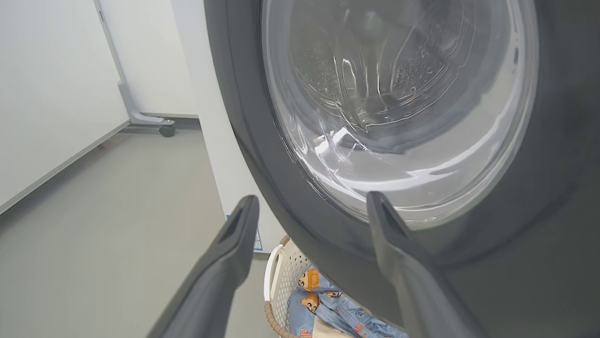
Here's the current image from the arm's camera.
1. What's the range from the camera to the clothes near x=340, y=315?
around 49.8 centimeters
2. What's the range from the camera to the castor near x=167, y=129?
around 120.0 centimeters
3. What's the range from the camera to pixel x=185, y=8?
around 38.5 centimeters
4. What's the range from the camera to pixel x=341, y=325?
around 49.0 centimeters
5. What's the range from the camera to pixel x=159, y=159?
around 105.8 centimeters
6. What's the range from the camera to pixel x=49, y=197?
around 88.0 centimeters
